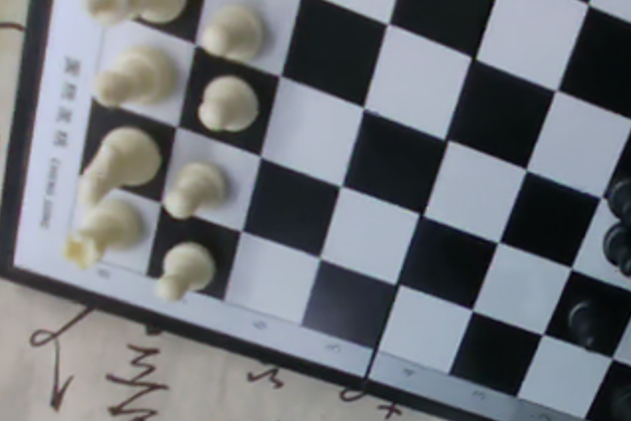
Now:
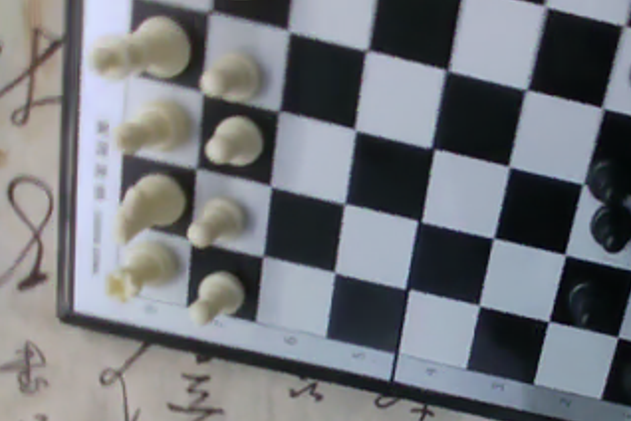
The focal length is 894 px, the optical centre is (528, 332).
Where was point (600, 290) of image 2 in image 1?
[602, 310]
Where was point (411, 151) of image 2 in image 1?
[423, 140]
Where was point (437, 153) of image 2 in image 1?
[451, 146]
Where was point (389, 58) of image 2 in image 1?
[412, 36]
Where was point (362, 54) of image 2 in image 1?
[382, 27]
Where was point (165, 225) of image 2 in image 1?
[136, 185]
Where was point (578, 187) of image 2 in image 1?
[596, 200]
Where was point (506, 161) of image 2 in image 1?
[524, 164]
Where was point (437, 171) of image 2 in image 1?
[448, 165]
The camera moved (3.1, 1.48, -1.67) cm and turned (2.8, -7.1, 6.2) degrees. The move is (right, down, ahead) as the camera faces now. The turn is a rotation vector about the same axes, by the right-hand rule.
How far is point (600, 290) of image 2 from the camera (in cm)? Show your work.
In image 1: (602, 310)
Lens distortion: small
Without the rotation = (602, 310) rotated by (-2.8, 7.1, -6.2) degrees = (715, 340)
Shift in x = 715 - 600 = 115 px
Pixels from centre = 715 - 528 = 187 px
Depth = (focal length * move right - pixels from centre * move ahead) / shift = (894 * 3.1 - 187 * (-1.67)) / 115 = (2771.4 - (-312.29)) / 115 = 3083.69 / 115 = 26.8 cm
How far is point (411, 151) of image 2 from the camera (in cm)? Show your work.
In image 1: (423, 140)
Lens distortion: small
Without the rotation = (423, 140) rotated by (-2.8, 7.1, -6.2) degrees = (517, 193)
Shift in x = 517 - 411 = 106 px
Pixels from centre = 517 - 528 = -11 px
Depth = (focal length * move right - pixels from centre * move ahead) / shift = (894 * 3.1 - (-11) * (-1.67)) / 106 = (2771.4 - 18.37) / 106 = 2753.03 / 106 = 26.0 cm
